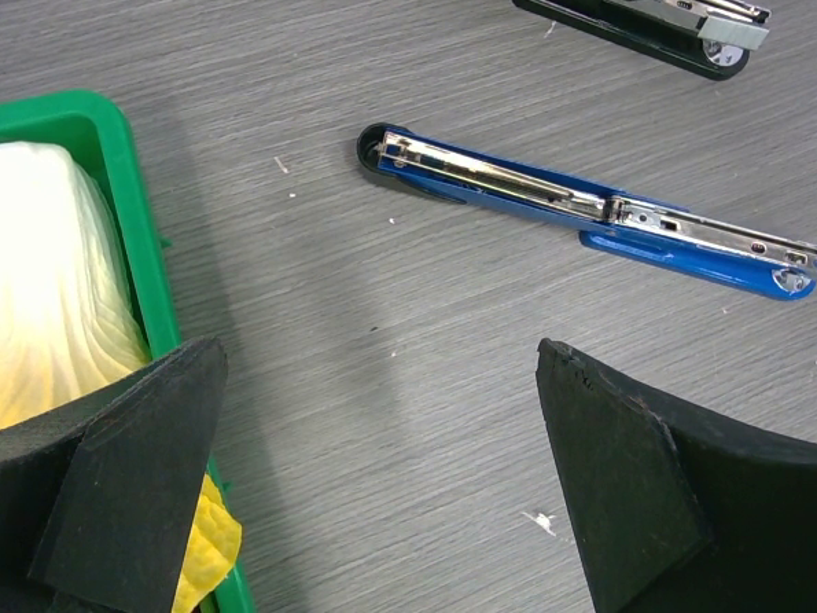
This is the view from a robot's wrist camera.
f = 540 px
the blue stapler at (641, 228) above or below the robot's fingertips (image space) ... above
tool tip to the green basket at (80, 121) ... 0.171 m
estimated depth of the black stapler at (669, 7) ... 0.300 m
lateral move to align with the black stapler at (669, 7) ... right 0.162 m
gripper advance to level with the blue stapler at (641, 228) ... 0.127 m
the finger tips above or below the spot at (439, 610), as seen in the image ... above
